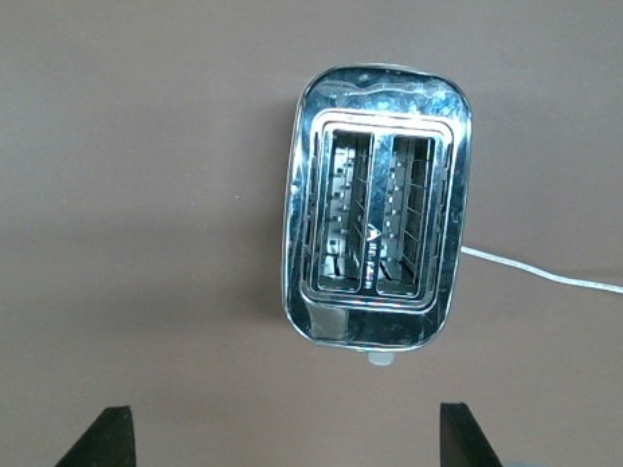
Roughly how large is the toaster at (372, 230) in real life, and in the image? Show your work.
True size ≈ 24.7 cm
Edge pixels: (360, 348), (389, 66)
Size in pixels = √((389 - 360)² + (348 - 66)²) = 283 px
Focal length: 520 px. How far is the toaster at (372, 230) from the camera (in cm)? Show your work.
Distance from the camera = focal length · true size / size in pixels = 520 · 24.7 / 283 = 45.4 cm
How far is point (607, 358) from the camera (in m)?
0.650
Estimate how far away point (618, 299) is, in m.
0.639
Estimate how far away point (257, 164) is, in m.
0.617
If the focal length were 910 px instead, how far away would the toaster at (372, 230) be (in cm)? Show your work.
Distance from the camera = focal length · true size / size in pixels = 910 · 24.7 / 283 = 79.4 cm
